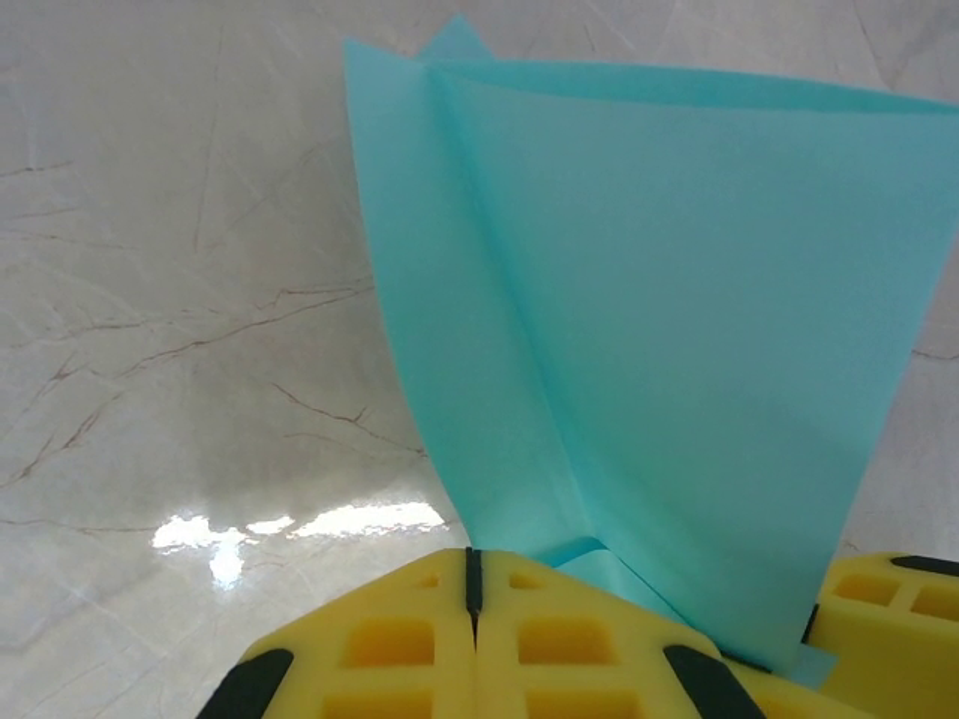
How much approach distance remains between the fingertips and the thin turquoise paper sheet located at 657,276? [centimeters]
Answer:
1.9 cm.
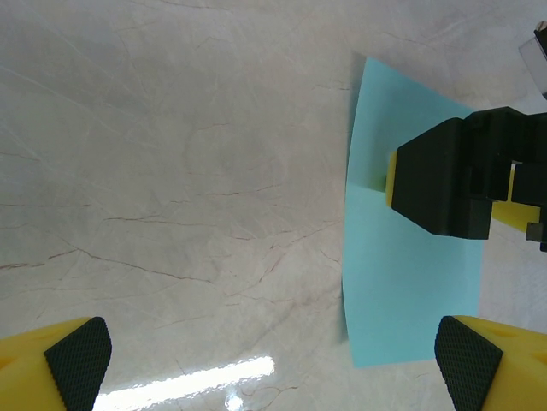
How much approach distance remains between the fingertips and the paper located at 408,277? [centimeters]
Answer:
13.0 cm.
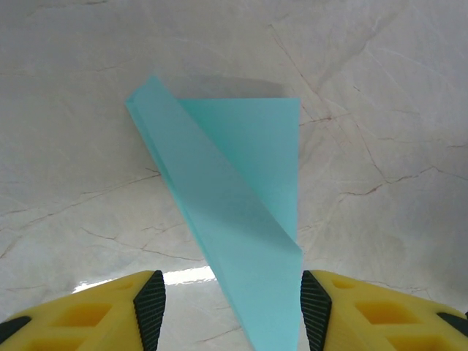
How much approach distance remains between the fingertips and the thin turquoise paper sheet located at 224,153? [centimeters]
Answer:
7.0 cm.
